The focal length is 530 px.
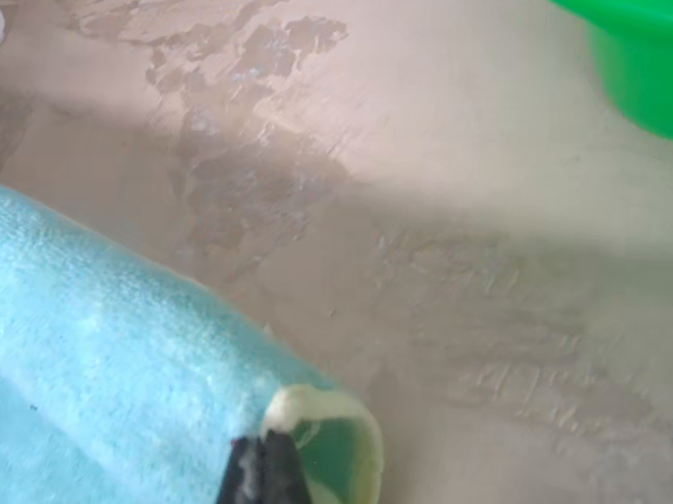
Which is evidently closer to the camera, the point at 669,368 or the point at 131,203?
the point at 669,368

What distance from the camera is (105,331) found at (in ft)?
0.418

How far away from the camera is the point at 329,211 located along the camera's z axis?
237 millimetres

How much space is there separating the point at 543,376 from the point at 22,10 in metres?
0.432

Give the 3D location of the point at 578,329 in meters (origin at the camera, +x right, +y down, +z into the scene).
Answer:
(0.078, 0.022, 0.196)

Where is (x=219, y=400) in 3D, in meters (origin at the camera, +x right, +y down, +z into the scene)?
(-0.024, 0.027, 0.111)

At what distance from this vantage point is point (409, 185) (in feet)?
0.758

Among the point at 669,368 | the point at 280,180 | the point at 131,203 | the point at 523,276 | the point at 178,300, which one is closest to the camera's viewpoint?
the point at 178,300

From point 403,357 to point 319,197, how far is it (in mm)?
74

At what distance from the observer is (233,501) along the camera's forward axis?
0.081 meters

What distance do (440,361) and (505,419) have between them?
2.5cm

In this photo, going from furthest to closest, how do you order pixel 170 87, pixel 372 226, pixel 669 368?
1. pixel 170 87
2. pixel 372 226
3. pixel 669 368

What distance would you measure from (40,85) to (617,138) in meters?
0.338

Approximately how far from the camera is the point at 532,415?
19.1 cm

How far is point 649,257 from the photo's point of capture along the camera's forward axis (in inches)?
7.78

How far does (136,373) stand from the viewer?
0.396 feet

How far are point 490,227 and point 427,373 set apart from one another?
0.057 m

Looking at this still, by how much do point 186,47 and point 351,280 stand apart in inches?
7.09

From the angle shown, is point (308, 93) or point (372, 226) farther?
point (308, 93)

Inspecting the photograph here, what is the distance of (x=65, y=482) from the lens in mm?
222

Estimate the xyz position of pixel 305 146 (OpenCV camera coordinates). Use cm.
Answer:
(-1.6, -4.8, 25.4)

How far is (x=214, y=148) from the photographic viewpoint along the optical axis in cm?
26.9
